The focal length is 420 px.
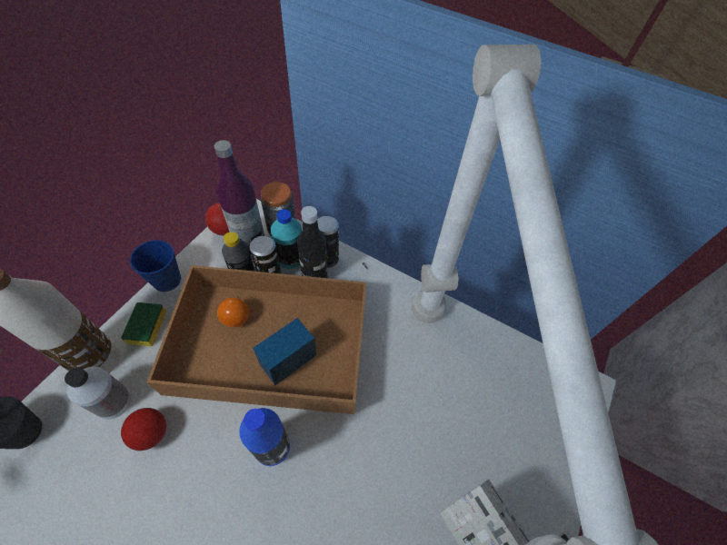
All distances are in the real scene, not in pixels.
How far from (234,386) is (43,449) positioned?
34.3cm

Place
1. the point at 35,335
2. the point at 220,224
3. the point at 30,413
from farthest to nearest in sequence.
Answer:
the point at 220,224
the point at 30,413
the point at 35,335

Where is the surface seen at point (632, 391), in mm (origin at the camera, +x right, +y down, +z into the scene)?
(1000, 440, 1553)

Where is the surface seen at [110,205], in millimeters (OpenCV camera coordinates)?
(-1390, -367, 2299)

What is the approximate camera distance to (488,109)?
1.727 feet

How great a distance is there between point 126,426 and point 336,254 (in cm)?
52.7

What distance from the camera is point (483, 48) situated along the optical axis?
49.2 centimetres

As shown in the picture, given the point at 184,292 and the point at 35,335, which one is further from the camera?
the point at 184,292

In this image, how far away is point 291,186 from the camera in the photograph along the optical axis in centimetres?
244.7

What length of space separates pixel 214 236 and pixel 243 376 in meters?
0.379

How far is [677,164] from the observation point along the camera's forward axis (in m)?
0.756

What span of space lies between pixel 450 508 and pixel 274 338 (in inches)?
16.29

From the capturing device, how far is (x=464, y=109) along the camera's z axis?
0.894m

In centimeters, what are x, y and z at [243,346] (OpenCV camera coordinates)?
(-25.4, 15.6, 88.1)

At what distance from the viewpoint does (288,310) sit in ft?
3.064

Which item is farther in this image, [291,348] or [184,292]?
[184,292]

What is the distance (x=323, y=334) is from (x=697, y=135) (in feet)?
2.536

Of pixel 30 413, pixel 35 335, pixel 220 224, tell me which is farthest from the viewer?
pixel 220 224

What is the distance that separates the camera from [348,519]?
72.0 cm

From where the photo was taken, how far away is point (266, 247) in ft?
2.837

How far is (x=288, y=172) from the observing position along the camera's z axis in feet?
8.241

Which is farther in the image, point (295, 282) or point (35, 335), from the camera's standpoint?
point (295, 282)

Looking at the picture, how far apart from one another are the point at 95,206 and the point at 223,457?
206.8 cm
